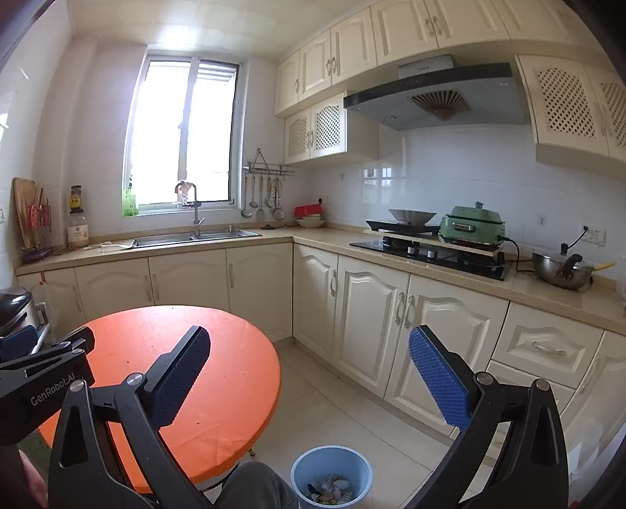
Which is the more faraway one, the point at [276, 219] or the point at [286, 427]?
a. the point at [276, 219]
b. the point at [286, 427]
a.
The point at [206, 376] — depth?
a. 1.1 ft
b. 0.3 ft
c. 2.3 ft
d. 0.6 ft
a.
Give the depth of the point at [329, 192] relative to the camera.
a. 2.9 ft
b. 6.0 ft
b.
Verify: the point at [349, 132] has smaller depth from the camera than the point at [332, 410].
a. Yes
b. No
b.
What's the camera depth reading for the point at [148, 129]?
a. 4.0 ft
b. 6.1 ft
a.
